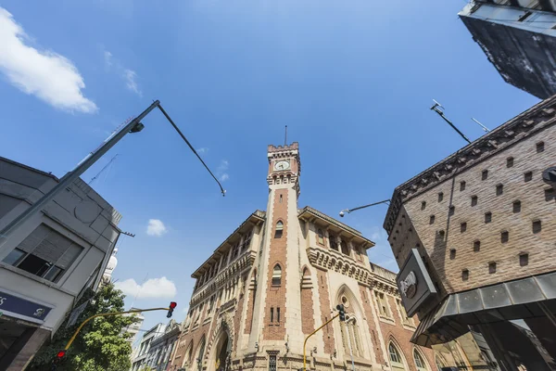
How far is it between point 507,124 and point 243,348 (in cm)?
2351

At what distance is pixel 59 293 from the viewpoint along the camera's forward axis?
40.6 ft

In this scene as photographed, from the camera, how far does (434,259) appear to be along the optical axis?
14133 millimetres

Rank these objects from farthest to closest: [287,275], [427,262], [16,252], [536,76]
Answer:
[536,76] > [287,275] > [427,262] > [16,252]

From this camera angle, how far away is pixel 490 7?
26.0 meters

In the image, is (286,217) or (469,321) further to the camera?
(286,217)

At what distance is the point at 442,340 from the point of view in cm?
1459

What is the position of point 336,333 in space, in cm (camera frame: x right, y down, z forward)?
(510, 1282, 2080)

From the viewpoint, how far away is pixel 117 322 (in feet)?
62.3

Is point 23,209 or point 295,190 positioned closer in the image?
point 23,209

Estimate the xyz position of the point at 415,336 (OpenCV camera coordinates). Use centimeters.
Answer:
(860, 942, 1499)

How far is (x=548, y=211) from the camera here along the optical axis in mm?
10648

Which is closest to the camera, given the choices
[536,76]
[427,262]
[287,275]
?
[427,262]

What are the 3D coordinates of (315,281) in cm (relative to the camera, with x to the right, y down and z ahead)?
(360, 921, 2303)

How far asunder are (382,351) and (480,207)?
56.3 ft

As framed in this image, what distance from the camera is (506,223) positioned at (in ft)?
38.6

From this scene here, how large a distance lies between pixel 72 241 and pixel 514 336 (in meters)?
26.4

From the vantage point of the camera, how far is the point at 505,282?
1084 cm

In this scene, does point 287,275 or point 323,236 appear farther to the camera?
point 323,236

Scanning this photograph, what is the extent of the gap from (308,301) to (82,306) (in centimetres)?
1633

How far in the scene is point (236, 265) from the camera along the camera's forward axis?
27406 millimetres

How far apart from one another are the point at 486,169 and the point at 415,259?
21.3 feet

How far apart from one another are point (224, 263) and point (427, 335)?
24.6 metres
